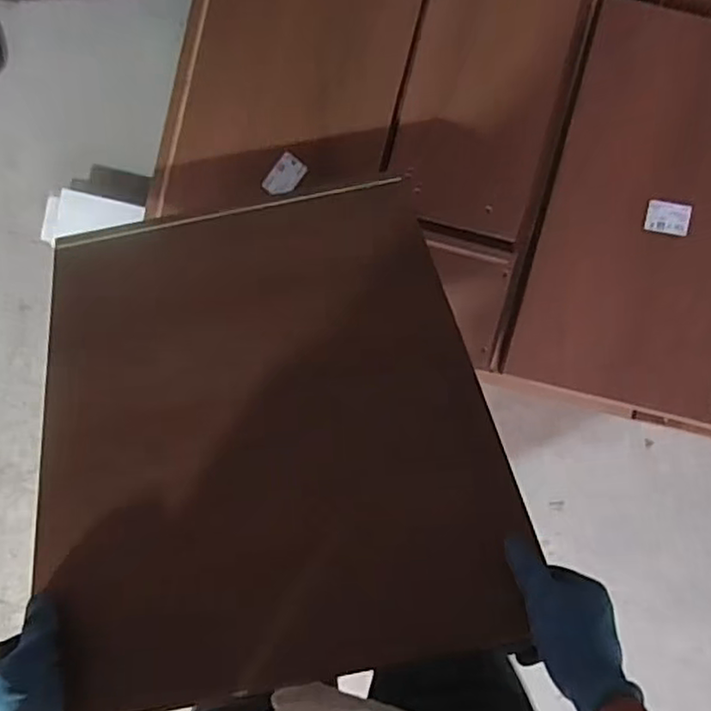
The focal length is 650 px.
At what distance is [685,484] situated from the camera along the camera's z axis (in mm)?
1347

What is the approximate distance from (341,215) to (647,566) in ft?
3.391

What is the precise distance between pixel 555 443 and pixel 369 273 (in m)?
0.713

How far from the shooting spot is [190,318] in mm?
724

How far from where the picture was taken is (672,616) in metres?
1.356

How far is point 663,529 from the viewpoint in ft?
4.433

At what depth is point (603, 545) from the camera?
1330mm

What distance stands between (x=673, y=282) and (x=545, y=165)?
0.258 meters

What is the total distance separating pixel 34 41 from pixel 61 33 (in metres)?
0.054

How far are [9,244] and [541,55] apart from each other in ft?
3.315

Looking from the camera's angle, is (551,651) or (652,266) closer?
(551,651)

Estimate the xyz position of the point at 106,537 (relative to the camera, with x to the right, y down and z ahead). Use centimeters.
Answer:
(-23.4, 17.1, 57.9)

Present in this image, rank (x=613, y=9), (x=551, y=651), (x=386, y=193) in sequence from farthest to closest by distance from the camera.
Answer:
(x=613, y=9) > (x=386, y=193) > (x=551, y=651)

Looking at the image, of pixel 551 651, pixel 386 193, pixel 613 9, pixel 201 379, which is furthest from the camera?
pixel 613 9

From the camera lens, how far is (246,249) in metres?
0.765

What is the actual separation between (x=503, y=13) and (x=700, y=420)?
2.224 ft

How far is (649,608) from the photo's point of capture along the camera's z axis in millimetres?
1349

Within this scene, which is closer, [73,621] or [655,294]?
[73,621]

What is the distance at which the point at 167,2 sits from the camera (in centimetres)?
125.4

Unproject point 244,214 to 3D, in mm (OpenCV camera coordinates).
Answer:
(-133, -163, 768)

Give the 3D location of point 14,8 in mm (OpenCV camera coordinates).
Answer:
(-639, -641, 1215)

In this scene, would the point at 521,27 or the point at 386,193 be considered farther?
the point at 521,27

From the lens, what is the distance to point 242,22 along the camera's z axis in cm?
97.4
